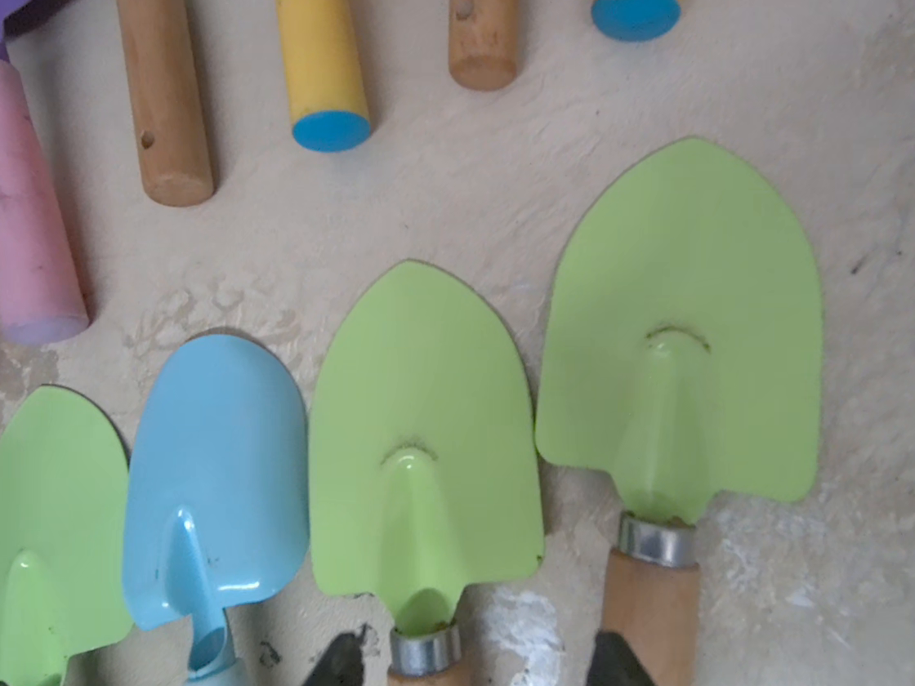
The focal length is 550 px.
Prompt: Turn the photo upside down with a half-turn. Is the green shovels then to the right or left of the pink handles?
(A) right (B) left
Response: (B) left

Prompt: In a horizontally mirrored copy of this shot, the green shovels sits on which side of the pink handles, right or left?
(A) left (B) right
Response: (A) left

